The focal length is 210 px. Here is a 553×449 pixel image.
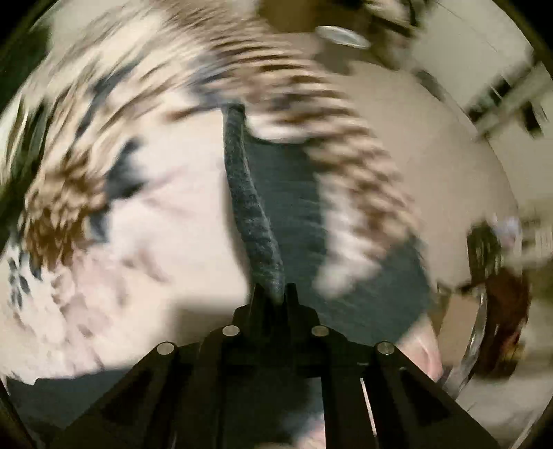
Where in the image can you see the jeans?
[249, 200]

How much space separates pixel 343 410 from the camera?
0.125ft

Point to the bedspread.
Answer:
(155, 242)
